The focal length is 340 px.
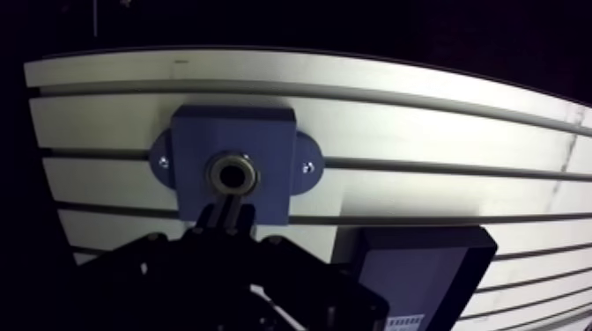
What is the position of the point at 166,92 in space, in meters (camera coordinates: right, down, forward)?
(-0.083, -0.054, 0.207)

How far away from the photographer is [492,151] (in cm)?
23.8

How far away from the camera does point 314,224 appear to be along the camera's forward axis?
262 mm

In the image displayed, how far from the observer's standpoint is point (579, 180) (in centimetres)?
26.2

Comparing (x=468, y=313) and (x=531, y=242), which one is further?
(x=468, y=313)

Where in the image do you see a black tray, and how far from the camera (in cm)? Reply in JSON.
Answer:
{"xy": [424, 231], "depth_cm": 26.1}

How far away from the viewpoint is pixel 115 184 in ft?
0.77

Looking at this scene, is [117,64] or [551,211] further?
[551,211]

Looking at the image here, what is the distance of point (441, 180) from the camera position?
0.813 feet

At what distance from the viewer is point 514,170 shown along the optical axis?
25.7 centimetres

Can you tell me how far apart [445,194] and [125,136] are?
0.25 meters

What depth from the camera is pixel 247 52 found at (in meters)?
0.20

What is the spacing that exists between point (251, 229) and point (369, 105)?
119 millimetres

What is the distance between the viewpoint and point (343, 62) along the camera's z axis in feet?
0.66

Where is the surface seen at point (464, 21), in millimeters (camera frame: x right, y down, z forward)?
(117, -104, 191)

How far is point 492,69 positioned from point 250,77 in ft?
0.57

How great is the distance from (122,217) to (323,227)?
0.539 feet

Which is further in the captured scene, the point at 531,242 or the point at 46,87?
the point at 531,242
